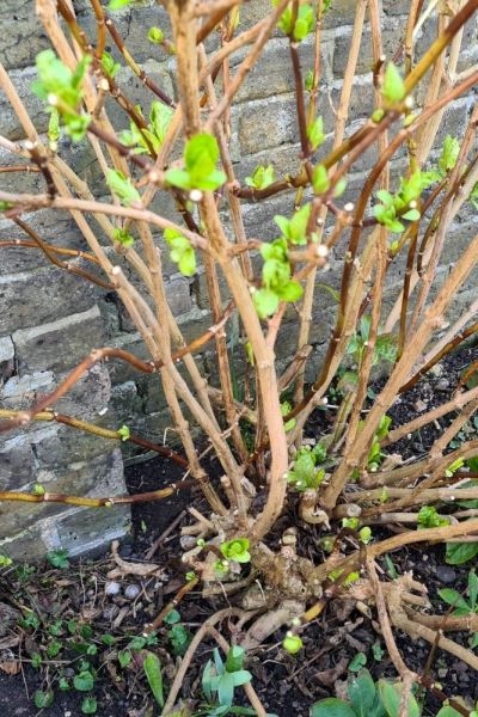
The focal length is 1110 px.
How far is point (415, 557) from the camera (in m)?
1.879
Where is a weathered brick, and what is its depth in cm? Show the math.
Pixel: (59, 342)
Edges: (17, 357), (102, 325)
Span in the image = sqrt((102 - 17)^2 + (357 - 325)^2) = 91 px
Real span: about 13.8 cm
Distance from the camera = focal length * real span / span in the image = 1110 * 13.8 / 91 = 168.3 cm
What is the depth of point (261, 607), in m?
1.773
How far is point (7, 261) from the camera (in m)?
1.600
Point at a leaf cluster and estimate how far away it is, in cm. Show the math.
Pixel: (198, 165)
Edges: (188, 189), (212, 135)
Span in the image = sqrt((212 - 188)^2 + (189 - 135)^2) = 59 px
Real span: about 5.9 cm
Distance from the camera = focal length * real span / span in the image = 1110 * 5.9 / 59 = 111.0 cm
